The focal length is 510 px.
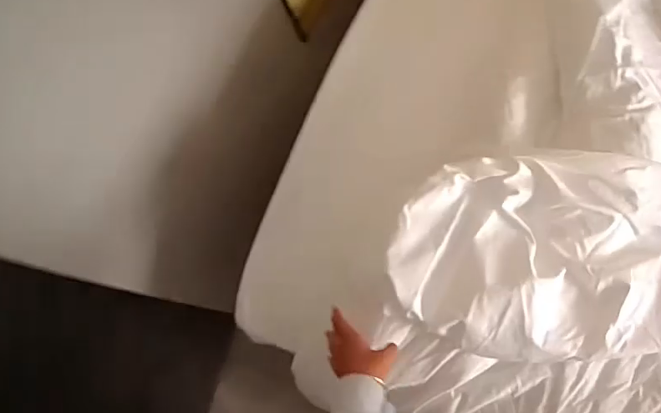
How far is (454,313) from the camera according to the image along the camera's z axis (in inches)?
25.35

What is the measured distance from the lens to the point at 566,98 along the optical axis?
2.413 ft

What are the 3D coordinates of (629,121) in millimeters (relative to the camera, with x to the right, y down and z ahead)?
(427, -132, 648)

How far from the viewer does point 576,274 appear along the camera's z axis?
630 mm

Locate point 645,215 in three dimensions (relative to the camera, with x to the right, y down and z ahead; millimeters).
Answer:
(439, 9, 622)

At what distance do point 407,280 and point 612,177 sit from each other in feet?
1.046

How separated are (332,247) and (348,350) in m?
0.206

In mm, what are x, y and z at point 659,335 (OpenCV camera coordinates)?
(447, 182, 586)

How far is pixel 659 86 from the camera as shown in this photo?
2.155 ft

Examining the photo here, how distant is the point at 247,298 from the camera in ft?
2.986

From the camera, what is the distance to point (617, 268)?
0.618m

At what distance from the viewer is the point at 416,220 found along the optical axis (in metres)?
0.683

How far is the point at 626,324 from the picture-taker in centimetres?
60.0

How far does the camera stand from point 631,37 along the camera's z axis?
68.6cm
